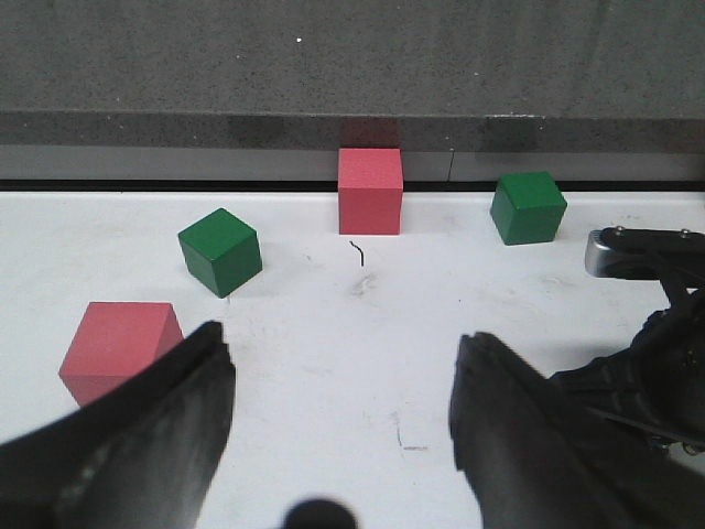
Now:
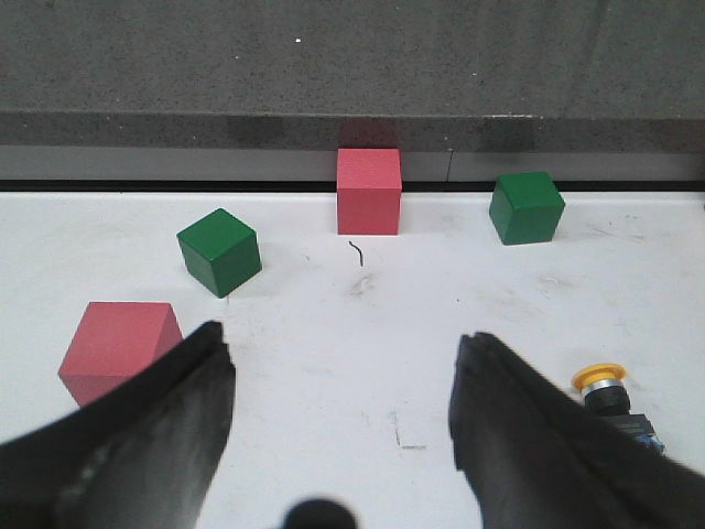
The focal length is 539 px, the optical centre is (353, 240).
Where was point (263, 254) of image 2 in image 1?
[264, 253]
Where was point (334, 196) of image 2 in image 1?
[335, 196]
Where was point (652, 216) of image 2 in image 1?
[654, 216]
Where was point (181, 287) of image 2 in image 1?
[181, 287]
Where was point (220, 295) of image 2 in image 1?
[221, 295]
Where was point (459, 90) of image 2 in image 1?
[461, 90]
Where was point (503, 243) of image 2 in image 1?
[505, 243]
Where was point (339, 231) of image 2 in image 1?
[341, 231]
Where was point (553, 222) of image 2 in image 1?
[555, 222]
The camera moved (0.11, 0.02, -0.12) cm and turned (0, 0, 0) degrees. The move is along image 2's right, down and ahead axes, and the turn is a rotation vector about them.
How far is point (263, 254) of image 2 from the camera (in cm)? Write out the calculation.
Match in image 1: (264, 253)
Lens distortion: small
Corrected for the turn = (264, 253) rotated by (0, 0, 0) degrees = (264, 253)
Shift in x = 264 - 263 = 1 px, too small to triangulate
Depth by eye ≈ 51.0 cm
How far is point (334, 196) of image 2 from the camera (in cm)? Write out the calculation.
Match in image 1: (335, 196)
Lens distortion: small
Corrected for the turn = (335, 196) rotated by (0, 0, 0) degrees = (335, 196)
Shift in x = 335 - 334 = 1 px, too small to triangulate
Depth by eye ≈ 56.9 cm
